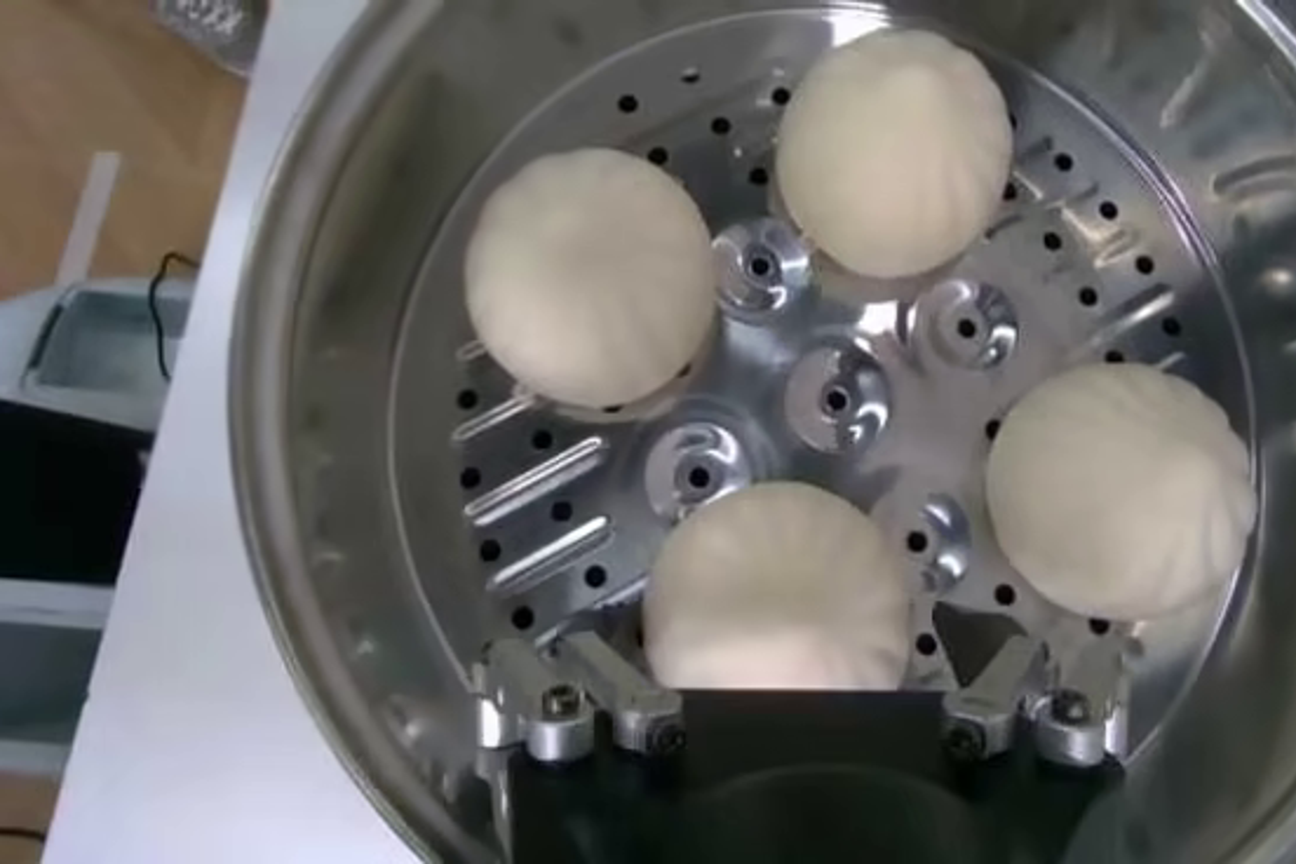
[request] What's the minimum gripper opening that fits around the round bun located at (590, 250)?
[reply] To grasp the round bun located at (590, 250), the gripper must open about 71 mm.
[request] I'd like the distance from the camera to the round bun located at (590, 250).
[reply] The round bun located at (590, 250) is at a depth of 215 mm.
